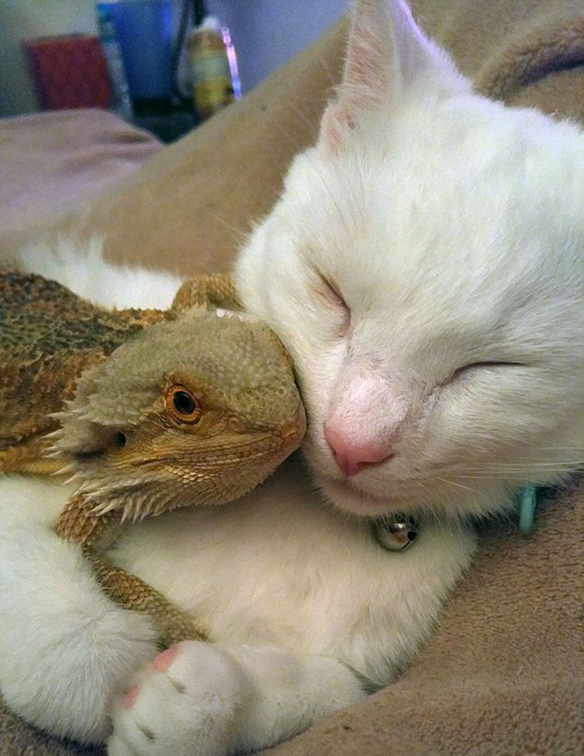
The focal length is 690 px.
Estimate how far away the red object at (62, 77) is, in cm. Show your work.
Endpoints: (29, 71), (108, 71)
Physical size ≈ 8.7 cm
Size in the image = 108 − 29 = 79 px
Distance = focal length × physical size ÷ size in the image = 690 × 8.7 ÷ 79 = 76.0 cm
